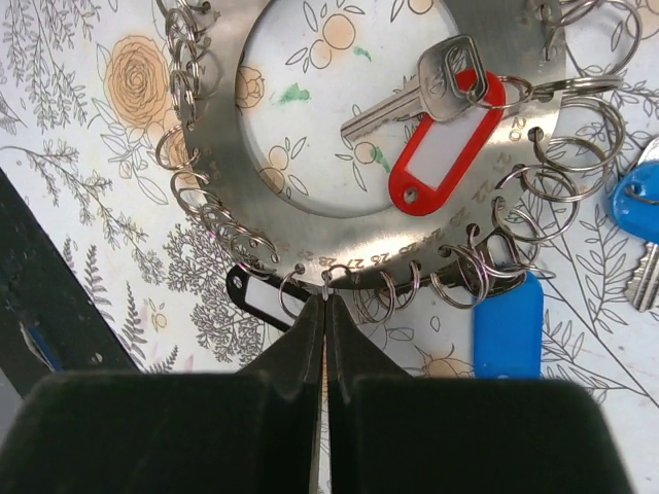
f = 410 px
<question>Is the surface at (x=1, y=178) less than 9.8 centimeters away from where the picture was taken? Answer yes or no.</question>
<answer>No</answer>
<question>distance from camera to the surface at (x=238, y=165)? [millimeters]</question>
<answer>The camera is separated from the surface at (x=238, y=165) by 167 millimeters.</answer>
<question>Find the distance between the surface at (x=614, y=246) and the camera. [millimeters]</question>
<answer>Relative to the camera, the surface at (x=614, y=246) sits at a depth of 125 millimeters.</answer>
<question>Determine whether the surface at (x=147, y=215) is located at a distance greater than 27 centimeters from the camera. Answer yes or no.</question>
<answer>No</answer>
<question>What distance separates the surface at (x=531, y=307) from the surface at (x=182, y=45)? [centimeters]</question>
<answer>Going straight from the surface at (x=531, y=307) to the surface at (x=182, y=45) covers 16.7 centimeters.</answer>
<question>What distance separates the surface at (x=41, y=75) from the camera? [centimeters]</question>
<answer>The z-distance from the camera to the surface at (x=41, y=75) is 20.5 centimeters.</answer>
